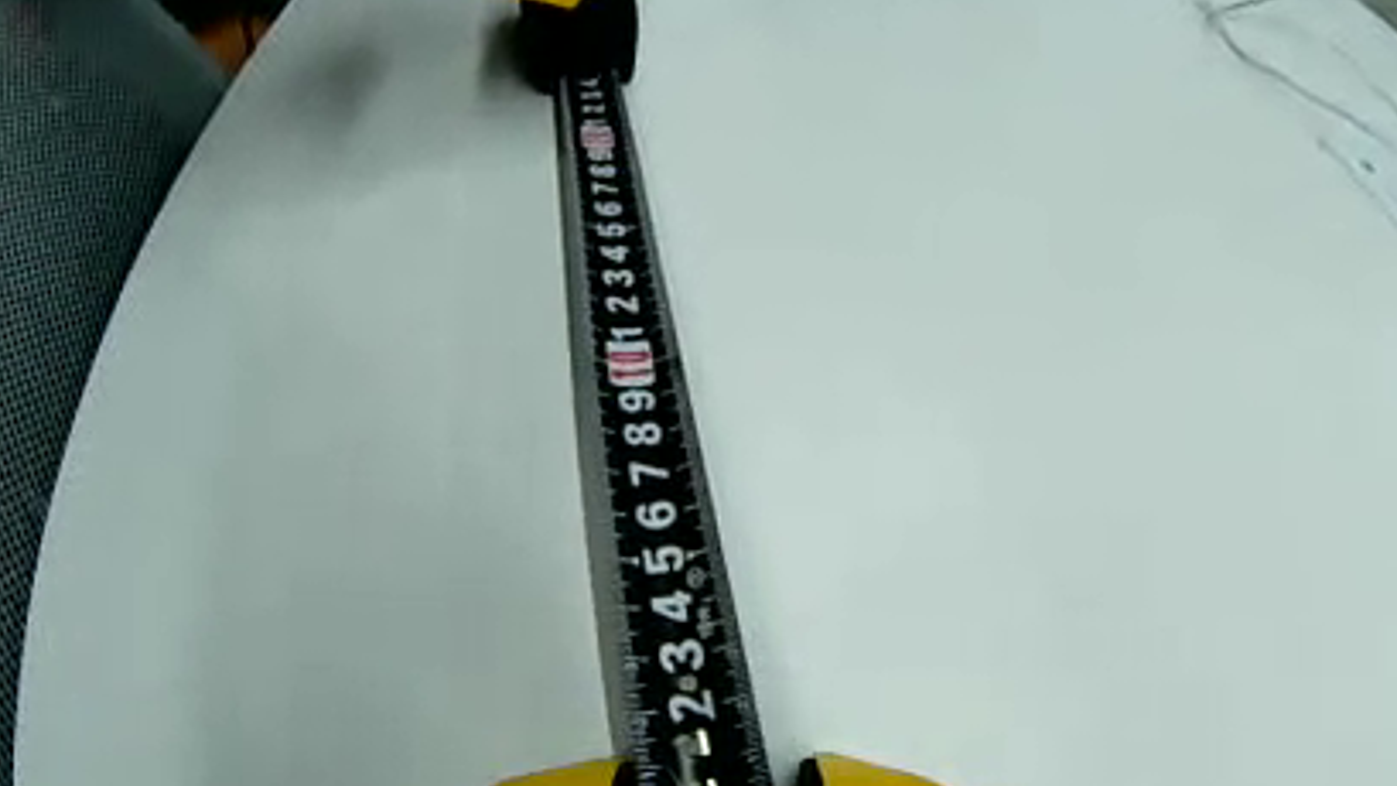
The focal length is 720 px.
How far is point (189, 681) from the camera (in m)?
0.13
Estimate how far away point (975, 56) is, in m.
0.27
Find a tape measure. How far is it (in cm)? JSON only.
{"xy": [674, 651], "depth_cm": 13.3}
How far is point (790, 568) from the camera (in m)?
0.15
